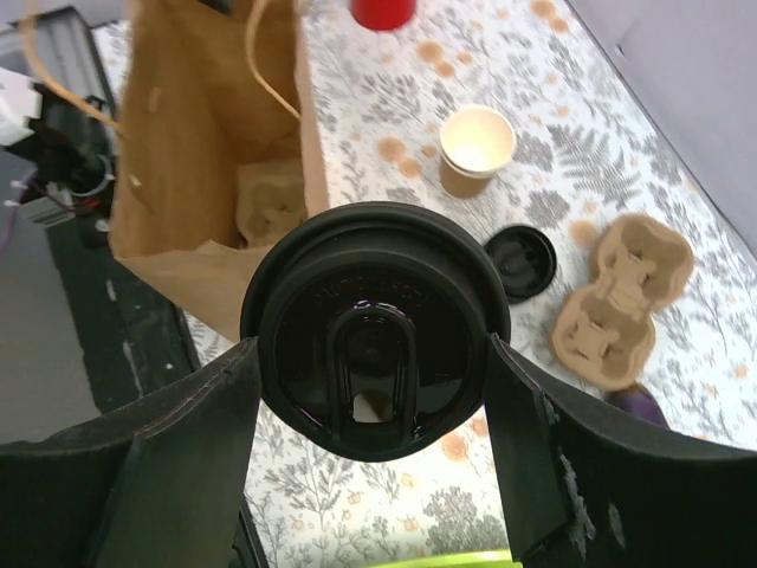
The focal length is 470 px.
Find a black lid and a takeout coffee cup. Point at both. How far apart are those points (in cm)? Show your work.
Black lid: at (522, 253), depth ≈ 56.2 cm
Takeout coffee cup: at (477, 136), depth ≈ 54.5 cm
Difference in the image plane ≈ 14.8 cm
Depth difference = 56.2 − 54.5 = 1.7 cm
Straight-line distance = √(difference in the image plane² + depth difference²) = √(14.8² + 1.7²) = 14.9 cm
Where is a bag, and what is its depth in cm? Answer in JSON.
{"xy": [217, 178], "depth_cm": 52.0}
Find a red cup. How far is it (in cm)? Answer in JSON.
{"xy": [382, 20], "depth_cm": 69.6}
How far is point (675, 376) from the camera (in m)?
0.57
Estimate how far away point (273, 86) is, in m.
0.51
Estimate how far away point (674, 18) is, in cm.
60.4
